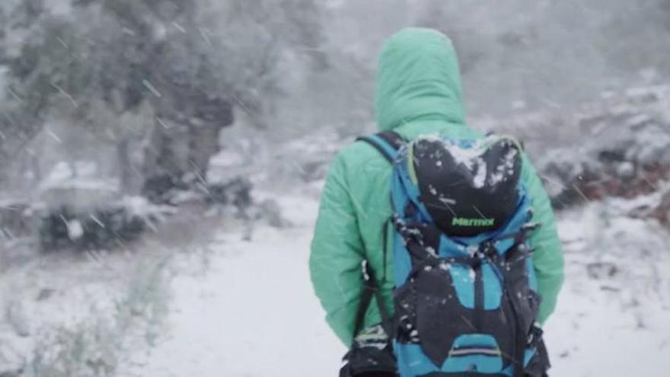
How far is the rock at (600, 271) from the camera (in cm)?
748.0
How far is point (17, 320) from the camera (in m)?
6.012
